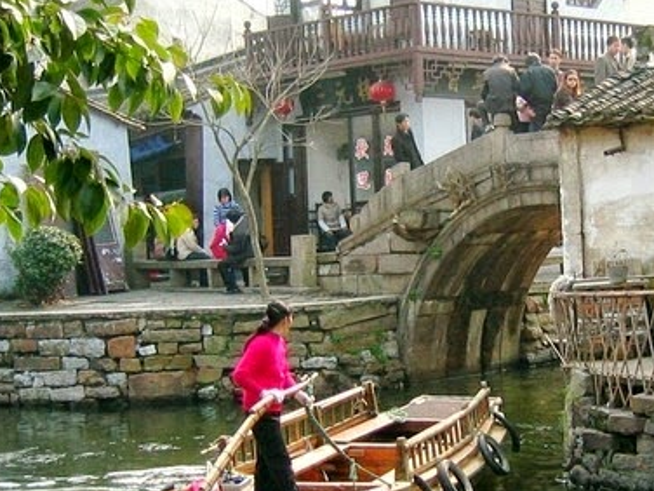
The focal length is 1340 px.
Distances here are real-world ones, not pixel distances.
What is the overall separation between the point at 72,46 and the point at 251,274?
62.3 ft

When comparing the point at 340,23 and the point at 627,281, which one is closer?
the point at 627,281

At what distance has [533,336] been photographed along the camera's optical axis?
22896 mm

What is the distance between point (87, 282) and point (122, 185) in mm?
19992

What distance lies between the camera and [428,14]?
22.3 meters

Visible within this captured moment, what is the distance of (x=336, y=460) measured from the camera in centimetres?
1186

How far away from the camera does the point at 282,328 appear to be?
10.1 metres

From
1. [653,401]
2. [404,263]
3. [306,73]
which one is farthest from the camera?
[306,73]

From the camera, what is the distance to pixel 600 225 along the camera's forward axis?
14.6 metres

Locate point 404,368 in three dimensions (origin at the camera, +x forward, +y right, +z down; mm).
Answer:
(20306, 1179, 1869)

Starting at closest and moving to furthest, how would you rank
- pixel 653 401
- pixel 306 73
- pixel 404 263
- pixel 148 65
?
pixel 148 65
pixel 653 401
pixel 404 263
pixel 306 73

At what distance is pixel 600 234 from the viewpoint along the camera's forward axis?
14570mm

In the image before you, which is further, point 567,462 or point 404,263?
point 404,263

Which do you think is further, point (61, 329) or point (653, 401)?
point (61, 329)

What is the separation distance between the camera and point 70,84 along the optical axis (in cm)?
392

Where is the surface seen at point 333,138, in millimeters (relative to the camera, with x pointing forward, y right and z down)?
(25419, 126, -2018)

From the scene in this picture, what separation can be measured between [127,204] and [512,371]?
18528 mm

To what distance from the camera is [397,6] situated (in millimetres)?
22177

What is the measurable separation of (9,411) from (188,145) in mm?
7774

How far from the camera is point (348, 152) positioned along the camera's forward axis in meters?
25.1

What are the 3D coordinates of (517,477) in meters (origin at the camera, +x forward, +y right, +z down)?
(13.56, 1.95, 2.39)

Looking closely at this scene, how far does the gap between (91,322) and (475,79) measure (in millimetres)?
7924

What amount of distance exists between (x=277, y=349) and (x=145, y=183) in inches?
712
